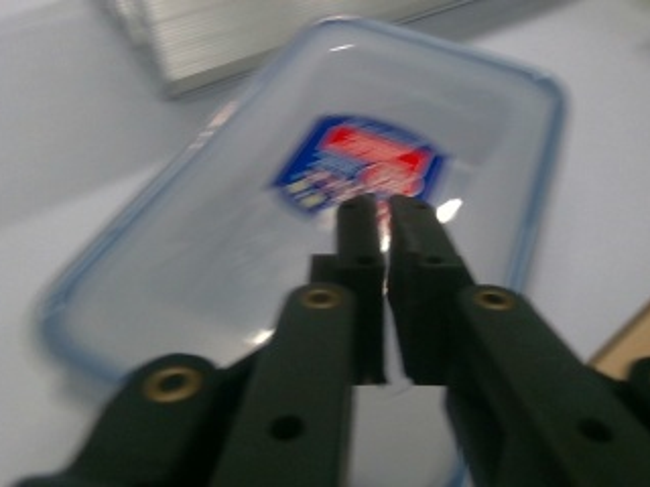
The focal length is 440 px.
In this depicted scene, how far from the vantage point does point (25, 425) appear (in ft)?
0.55

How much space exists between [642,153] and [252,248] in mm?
250

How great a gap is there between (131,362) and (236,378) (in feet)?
0.43

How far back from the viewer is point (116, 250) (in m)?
0.21

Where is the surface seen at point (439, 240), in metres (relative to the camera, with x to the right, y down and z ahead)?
(0.025, -0.001, 0.093)

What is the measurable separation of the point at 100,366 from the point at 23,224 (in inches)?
3.57

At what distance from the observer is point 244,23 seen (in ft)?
0.98

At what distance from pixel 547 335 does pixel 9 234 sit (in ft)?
0.78

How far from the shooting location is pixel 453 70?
0.21 m

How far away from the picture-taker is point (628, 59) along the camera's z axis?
0.32 metres

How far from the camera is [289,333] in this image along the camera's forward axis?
0.07 metres

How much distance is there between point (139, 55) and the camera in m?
0.30

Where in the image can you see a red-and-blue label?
(368, 169)

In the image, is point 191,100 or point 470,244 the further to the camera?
point 191,100

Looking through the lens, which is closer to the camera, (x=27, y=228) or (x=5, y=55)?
(x=27, y=228)

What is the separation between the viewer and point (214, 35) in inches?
11.42

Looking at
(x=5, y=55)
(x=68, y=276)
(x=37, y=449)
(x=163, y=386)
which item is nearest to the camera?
(x=163, y=386)

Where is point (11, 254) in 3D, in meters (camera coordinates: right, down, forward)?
(-0.143, 0.005, 0.210)
